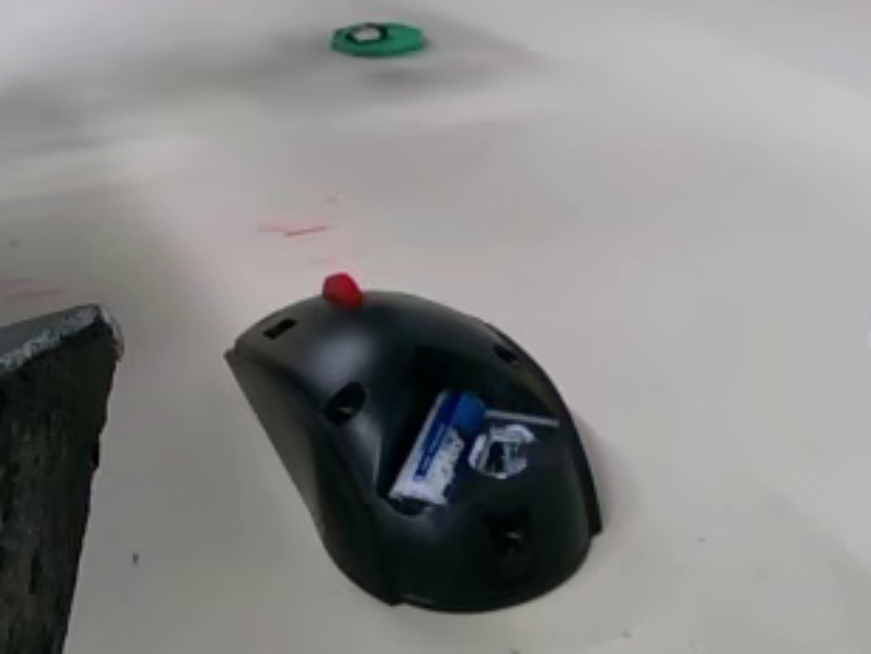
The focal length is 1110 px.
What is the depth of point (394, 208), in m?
0.392
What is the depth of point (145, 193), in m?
0.404
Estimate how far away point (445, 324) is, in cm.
25.9
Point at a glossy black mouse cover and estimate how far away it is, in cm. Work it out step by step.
Location: (428, 445)
Endpoints: (310, 505), (547, 378)
Apparent size = sqrt((547 - 310)^2 + (505 - 378)^2) = 269 px
Real size ≈ 5.9 cm
Distance = focal length * real size / apparent size = 1110 * 5.9 / 269 = 24.3 cm
